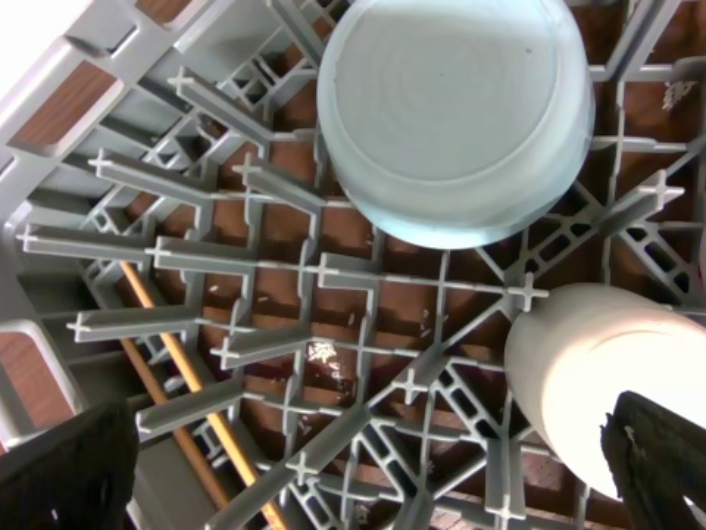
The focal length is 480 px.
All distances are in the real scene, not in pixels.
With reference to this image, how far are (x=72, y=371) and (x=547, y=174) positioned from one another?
25.6cm

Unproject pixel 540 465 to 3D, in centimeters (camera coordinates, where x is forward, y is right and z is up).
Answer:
(24.0, 9.6, -10.2)

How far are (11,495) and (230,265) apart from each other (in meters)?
0.20

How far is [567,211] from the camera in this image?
0.23 metres

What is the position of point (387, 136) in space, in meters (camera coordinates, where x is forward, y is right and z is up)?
(0.174, 0.013, 0.047)

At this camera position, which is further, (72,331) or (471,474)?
(72,331)

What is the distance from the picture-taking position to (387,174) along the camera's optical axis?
6.83 inches

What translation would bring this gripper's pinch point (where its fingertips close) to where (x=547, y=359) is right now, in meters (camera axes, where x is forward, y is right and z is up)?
(0.052, 0.059, 0.005)

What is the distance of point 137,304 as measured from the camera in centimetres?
30.8

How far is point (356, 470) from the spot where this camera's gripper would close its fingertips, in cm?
17.3

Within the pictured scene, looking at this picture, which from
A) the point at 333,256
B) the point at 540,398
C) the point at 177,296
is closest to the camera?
the point at 540,398

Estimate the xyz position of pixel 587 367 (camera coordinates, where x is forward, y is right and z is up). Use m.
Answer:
(0.139, 0.069, -0.030)

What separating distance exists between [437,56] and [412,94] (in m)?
0.02

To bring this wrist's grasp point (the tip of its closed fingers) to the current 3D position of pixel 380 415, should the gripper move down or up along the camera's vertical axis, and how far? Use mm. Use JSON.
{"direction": "down", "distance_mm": 44}

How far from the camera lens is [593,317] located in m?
0.15

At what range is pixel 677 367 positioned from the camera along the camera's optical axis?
0.425 feet

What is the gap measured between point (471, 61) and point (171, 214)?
0.704ft

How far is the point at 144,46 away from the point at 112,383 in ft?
0.61

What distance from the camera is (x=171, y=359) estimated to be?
0.29m

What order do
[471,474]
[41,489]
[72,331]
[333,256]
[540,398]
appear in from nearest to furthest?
[41,489] < [540,398] < [333,256] < [471,474] < [72,331]

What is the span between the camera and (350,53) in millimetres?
180

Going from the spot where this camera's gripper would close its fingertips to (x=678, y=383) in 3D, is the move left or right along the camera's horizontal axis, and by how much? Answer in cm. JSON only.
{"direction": "right", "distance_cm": 8.8}

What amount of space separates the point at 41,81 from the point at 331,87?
143mm

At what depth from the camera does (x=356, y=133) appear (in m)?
0.18

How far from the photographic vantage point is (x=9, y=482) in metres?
0.06

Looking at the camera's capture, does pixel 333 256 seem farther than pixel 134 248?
No

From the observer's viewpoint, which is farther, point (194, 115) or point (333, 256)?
point (194, 115)
